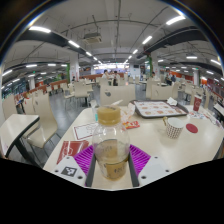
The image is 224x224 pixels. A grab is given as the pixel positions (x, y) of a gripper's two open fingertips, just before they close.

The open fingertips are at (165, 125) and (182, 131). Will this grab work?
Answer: Yes

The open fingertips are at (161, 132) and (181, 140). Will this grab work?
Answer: No

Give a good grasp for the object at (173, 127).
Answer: [[165, 126], [182, 132]]

